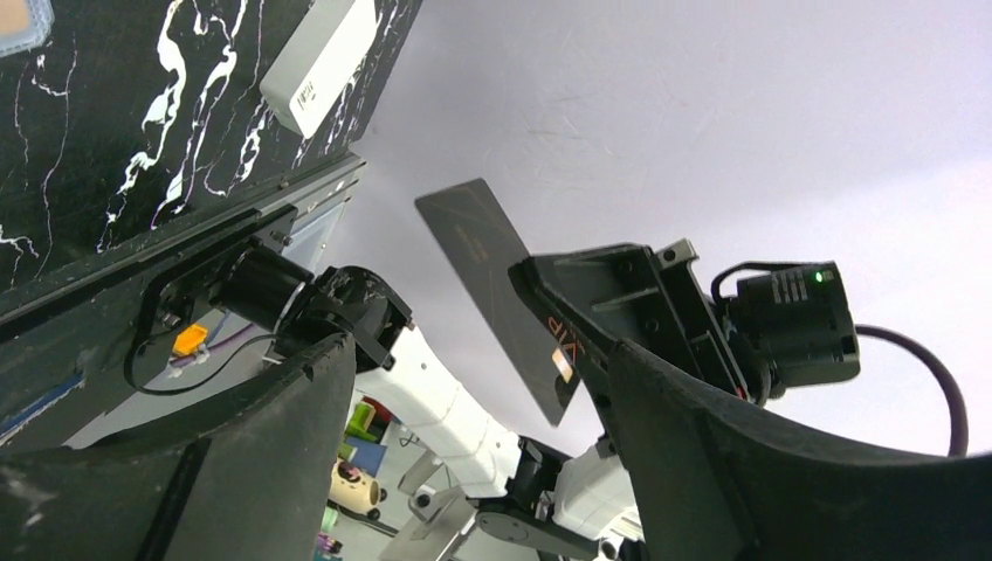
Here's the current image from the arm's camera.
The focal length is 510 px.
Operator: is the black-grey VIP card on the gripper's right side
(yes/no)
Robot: Yes.
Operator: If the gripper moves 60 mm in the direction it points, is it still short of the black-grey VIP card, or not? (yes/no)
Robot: No.
